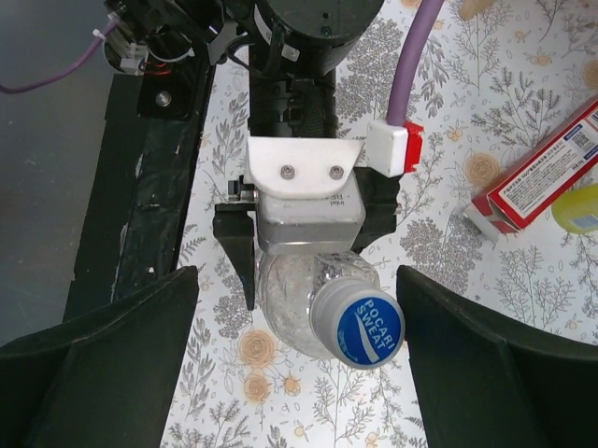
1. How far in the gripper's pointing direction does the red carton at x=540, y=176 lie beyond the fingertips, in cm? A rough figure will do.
20 centimeters
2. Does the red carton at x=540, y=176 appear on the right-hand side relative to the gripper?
yes
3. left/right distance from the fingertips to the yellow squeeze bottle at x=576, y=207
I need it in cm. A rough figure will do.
right: 28 centimeters
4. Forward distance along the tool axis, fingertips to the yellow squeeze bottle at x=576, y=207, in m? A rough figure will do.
0.17 meters
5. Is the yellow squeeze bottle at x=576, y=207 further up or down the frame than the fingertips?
up
